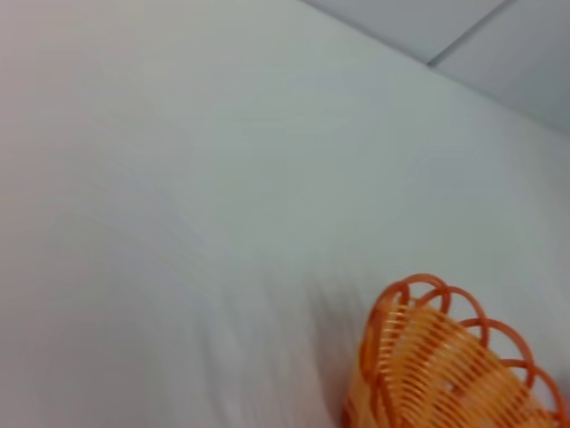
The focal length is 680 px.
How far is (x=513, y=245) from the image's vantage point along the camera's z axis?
1.654ft

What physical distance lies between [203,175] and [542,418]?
19.9 centimetres

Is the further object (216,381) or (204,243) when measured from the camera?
(204,243)

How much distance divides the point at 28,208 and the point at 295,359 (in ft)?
0.388

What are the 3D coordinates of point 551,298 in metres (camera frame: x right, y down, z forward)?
(0.194, 0.062, 0.500)

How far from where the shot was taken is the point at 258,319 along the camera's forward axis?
0.892 feet

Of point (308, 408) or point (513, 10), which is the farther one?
point (513, 10)

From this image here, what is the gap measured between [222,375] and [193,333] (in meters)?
0.018

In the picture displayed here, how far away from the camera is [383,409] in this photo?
0.810ft

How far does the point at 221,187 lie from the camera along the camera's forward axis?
30.2 cm

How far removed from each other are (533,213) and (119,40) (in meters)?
0.395

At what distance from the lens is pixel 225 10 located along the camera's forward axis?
394 millimetres

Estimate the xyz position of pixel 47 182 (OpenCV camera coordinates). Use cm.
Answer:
(-8.2, -1.1, 23.7)

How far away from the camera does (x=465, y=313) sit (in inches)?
15.56

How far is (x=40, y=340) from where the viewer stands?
0.203m

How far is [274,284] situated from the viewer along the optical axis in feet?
0.954

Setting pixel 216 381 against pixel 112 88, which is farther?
pixel 112 88

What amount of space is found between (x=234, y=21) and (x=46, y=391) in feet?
0.851

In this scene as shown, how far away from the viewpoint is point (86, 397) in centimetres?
20.3

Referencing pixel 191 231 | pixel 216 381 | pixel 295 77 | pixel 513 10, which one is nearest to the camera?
pixel 216 381

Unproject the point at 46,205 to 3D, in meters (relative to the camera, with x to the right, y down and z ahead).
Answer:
(-0.081, -0.003, 0.231)

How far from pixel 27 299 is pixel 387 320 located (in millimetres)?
146

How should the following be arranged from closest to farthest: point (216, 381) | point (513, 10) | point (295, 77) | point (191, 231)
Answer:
point (216, 381) → point (191, 231) → point (295, 77) → point (513, 10)
